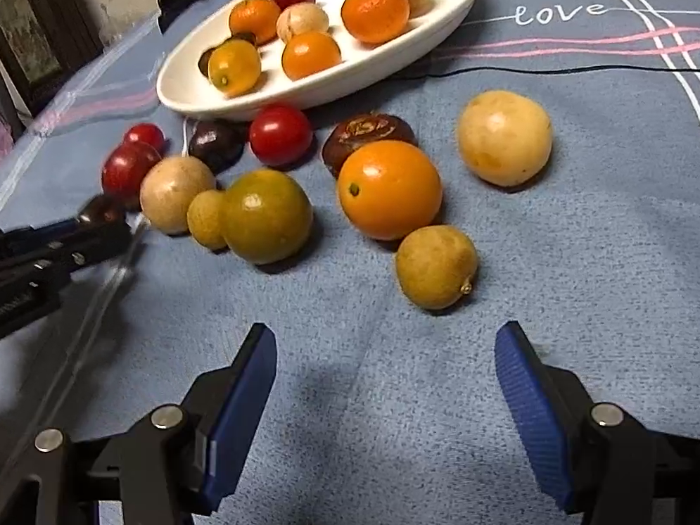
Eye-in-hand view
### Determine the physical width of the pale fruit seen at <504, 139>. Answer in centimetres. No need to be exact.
around 4 cm

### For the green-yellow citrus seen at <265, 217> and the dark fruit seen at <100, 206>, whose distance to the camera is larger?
the dark fruit

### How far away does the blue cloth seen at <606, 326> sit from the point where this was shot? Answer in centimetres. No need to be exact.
around 12 cm

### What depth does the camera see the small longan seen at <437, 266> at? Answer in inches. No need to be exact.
around 5 in

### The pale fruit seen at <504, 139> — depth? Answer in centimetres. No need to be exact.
around 16 cm

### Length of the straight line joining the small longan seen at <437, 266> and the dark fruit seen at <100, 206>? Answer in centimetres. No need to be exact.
around 18 cm

